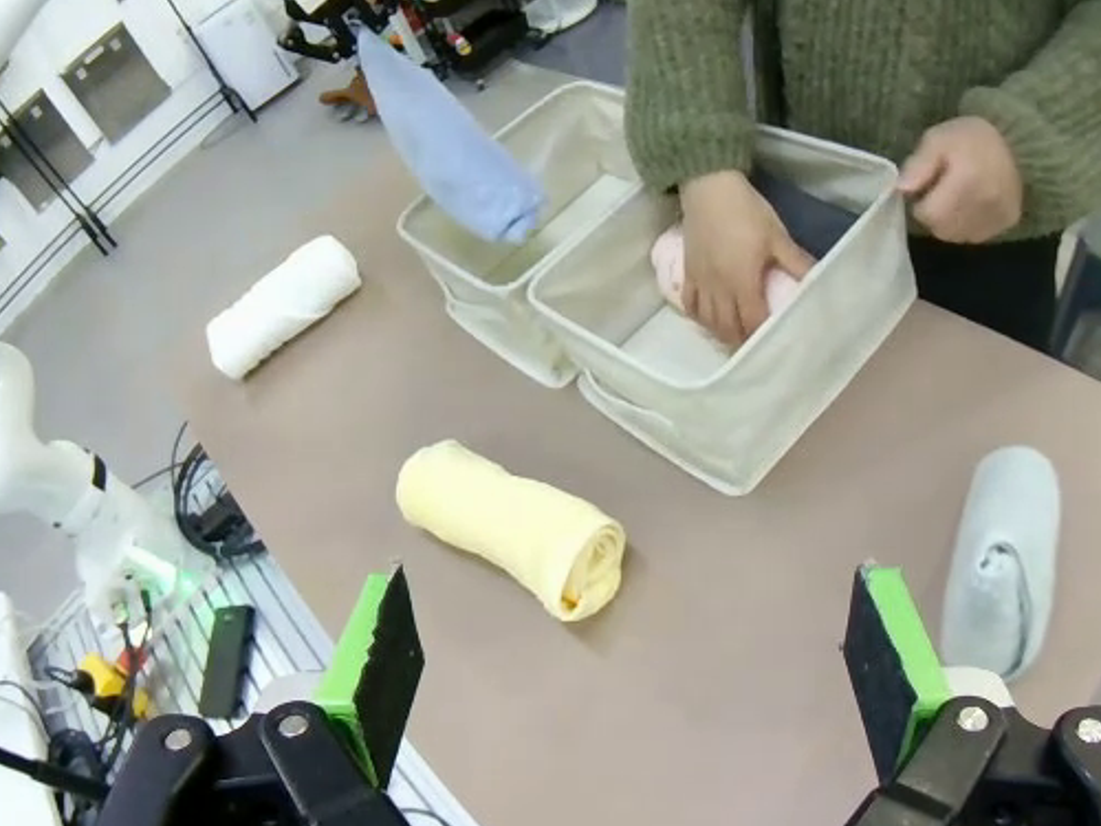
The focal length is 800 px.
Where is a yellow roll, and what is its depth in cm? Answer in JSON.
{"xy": [558, 545], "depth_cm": 57.7}
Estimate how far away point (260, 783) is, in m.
0.090
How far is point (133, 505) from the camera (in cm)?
93.9
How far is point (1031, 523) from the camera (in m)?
0.489
